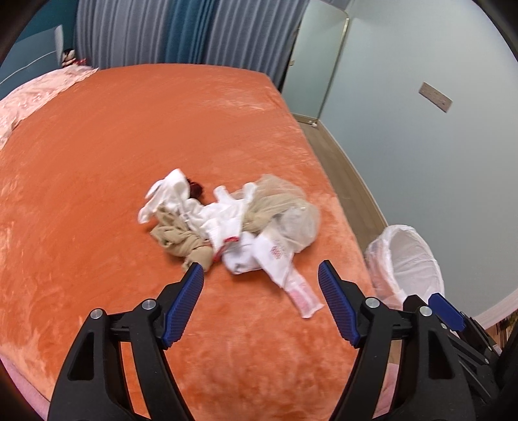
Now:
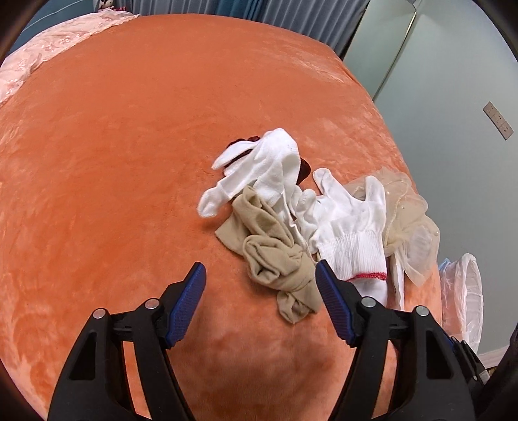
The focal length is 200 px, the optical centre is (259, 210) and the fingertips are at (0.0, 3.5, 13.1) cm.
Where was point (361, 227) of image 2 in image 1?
[231, 215]
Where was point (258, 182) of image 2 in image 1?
[167, 200]
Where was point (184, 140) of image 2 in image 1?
[133, 185]
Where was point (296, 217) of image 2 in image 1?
[187, 215]
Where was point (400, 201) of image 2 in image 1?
[269, 194]
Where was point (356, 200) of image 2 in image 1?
[235, 200]
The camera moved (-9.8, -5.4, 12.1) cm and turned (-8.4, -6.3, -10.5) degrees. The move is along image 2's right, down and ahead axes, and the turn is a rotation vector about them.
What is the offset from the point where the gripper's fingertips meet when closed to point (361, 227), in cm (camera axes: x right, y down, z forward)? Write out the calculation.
In image 1: (231, 215)
Lens distortion: too large to triangulate
Depth ≈ 16.4 cm
Right of the camera ≈ 9.2 cm
Down from the camera ≈ 1.5 cm
From the fingertips = (right, down, depth) − fingertips = (9.2, 1.5, 16.4) − (0.0, 3.5, 13.1) = (9.2, -2.0, 3.3) cm
Between the fingers? no
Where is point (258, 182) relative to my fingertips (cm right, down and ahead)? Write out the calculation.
In image 1: (167, 200)
Lens distortion: too large to triangulate
Depth ≈ 15.6 cm
Right of the camera = (x − centre x) × depth ÷ focal length = (258 − 259) × 15.6 ÷ 200 = -0.1 cm
Down from the camera = (y − centre y) × depth ÷ focal length = (182 − 210) × 15.6 ÷ 200 = -2.2 cm
From the fingertips = (right, down, depth) − fingertips = (-0.1, -2.2, 15.6) − (0.0, 3.5, 13.1) = (-0.1, -5.7, 2.5) cm
Between the fingers? no
